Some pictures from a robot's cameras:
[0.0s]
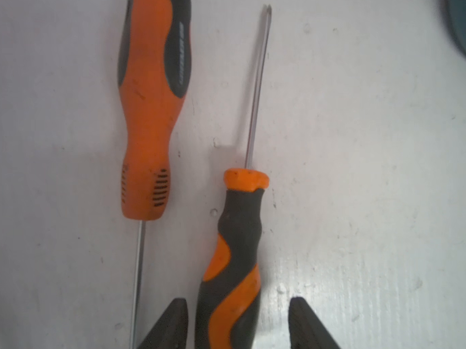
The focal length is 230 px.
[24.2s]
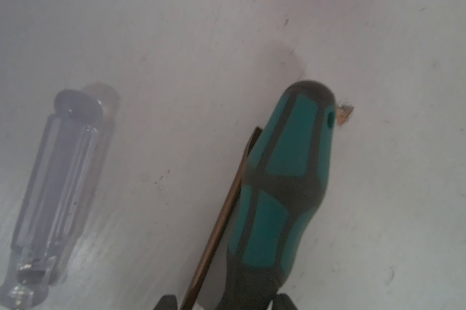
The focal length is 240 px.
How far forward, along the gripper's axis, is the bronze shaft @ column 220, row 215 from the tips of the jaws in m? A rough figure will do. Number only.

0.02

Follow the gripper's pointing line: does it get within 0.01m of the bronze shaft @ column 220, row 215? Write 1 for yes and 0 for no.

0

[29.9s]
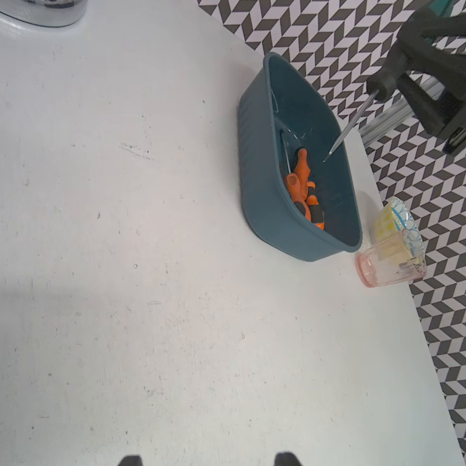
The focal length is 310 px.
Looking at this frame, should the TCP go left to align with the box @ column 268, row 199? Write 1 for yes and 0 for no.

0

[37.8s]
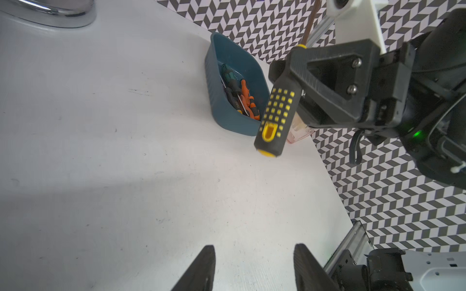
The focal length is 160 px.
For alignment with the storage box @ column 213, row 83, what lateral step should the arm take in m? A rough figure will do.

0.06 left

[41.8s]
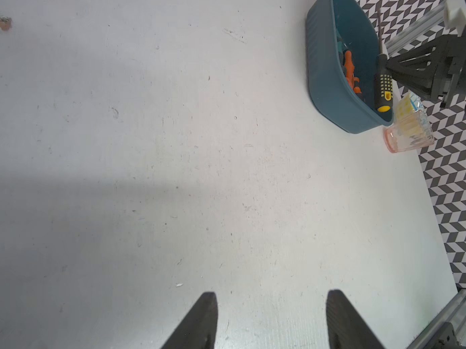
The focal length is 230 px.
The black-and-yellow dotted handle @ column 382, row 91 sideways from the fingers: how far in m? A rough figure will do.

0.22 right

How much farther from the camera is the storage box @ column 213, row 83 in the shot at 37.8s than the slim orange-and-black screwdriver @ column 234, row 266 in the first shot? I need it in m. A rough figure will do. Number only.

0.25

